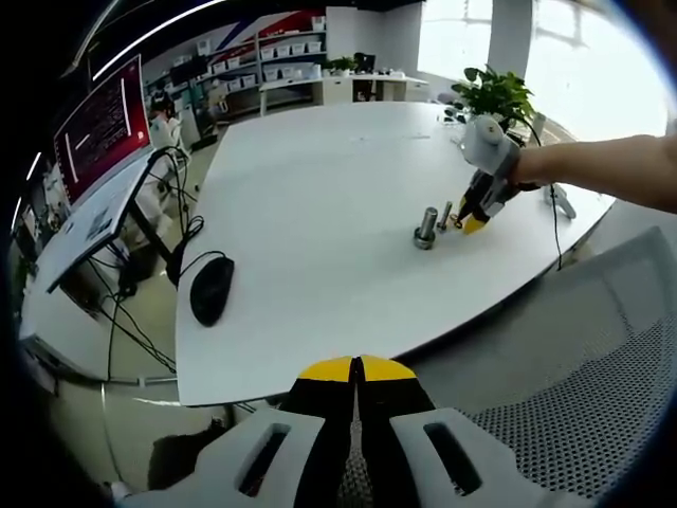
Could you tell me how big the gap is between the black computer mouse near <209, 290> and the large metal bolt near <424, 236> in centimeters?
28.8
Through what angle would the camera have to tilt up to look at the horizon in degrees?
50
